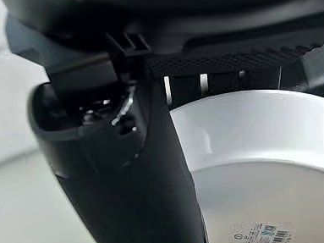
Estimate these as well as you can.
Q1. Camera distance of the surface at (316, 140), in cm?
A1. Roughly 10.5 centimetres.

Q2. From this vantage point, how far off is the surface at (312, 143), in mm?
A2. Roughly 105 millimetres.

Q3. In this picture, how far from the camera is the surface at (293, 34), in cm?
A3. Roughly 5.1 centimetres.

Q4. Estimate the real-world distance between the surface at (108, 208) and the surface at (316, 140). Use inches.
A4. Roughly 3.7 inches.

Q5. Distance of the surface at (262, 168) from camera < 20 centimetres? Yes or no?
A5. Yes.

